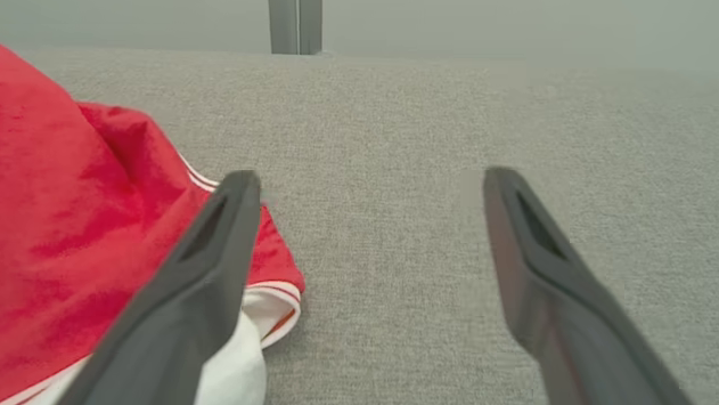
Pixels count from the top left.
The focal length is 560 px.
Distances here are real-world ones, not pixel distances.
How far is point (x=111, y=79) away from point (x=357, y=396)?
299mm

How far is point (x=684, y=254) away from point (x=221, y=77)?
311mm

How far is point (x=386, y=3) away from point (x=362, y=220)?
475mm

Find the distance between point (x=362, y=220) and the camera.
288mm

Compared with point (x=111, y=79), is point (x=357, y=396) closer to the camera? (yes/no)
Yes

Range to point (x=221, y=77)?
401mm

